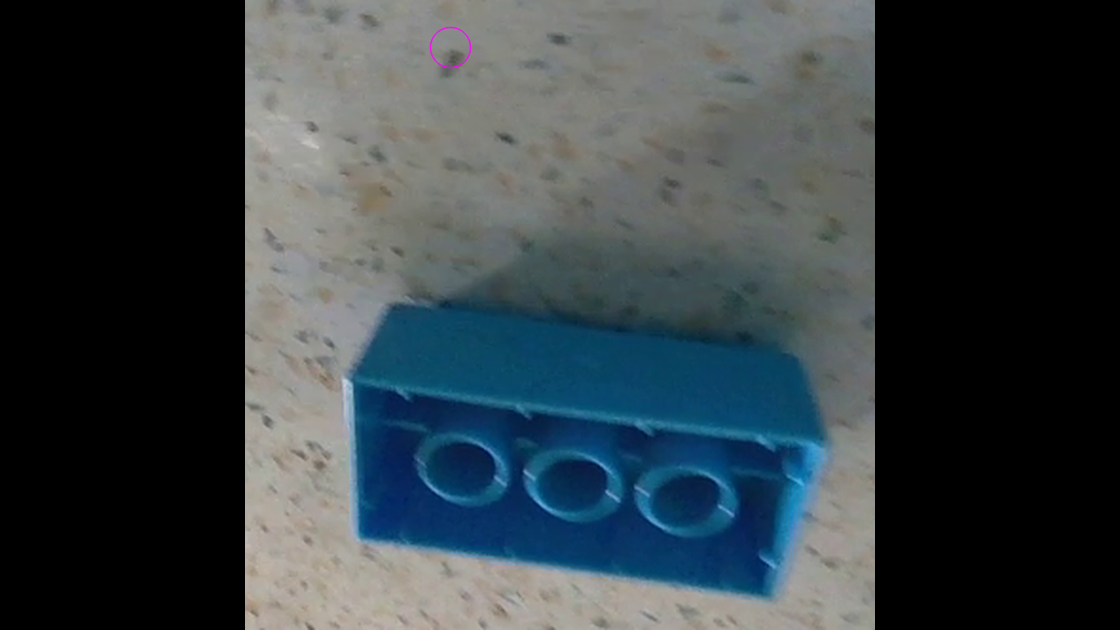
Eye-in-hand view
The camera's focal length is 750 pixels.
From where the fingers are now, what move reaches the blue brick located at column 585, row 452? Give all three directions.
right 4 millimeters; up 2 millimeters; forward 11 millimeters
